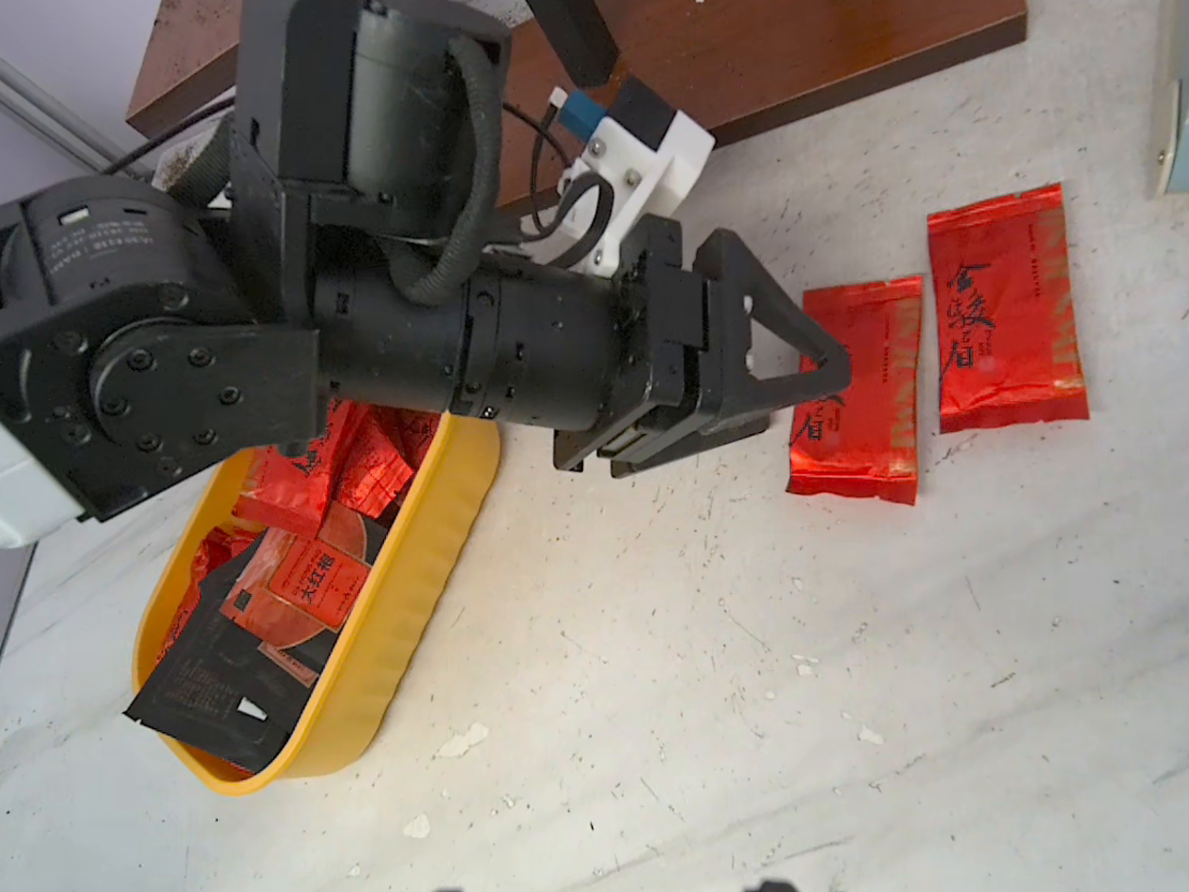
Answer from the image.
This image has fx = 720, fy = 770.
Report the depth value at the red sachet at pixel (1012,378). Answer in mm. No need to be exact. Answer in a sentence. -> The red sachet at pixel (1012,378) has a depth from the camera of 301 mm.
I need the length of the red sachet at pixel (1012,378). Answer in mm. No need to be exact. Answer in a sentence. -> The estimate for the length of the red sachet at pixel (1012,378) is 103 mm.
